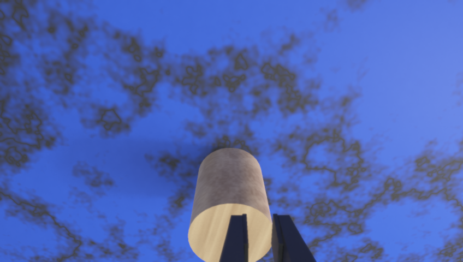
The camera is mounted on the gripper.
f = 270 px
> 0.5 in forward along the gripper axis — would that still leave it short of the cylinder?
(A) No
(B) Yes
(B)
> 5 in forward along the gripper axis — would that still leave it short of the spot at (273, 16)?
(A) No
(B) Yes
(A)
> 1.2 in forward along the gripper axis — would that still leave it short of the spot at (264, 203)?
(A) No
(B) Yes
(B)
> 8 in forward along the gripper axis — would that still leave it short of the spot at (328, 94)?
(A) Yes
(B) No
(B)
